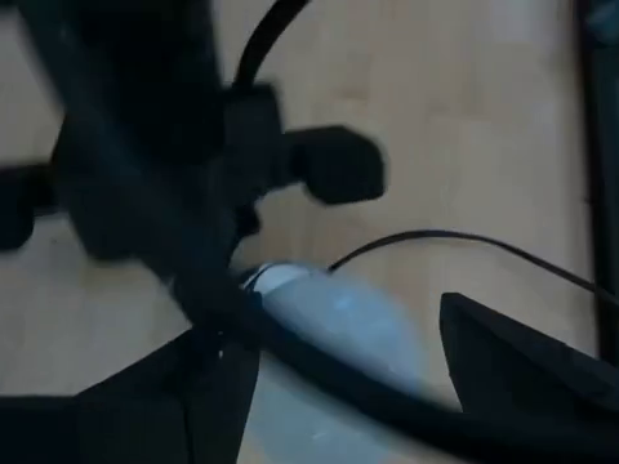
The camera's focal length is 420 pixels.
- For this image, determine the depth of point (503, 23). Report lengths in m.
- About 0.323 meters
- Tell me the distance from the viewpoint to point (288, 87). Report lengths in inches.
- About 11.3 inches
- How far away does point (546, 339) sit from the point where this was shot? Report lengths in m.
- About 0.077 meters
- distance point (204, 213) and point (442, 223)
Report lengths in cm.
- About 19.7 centimeters
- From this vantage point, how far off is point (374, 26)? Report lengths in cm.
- About 30.6 centimeters
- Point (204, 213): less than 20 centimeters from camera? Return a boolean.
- True
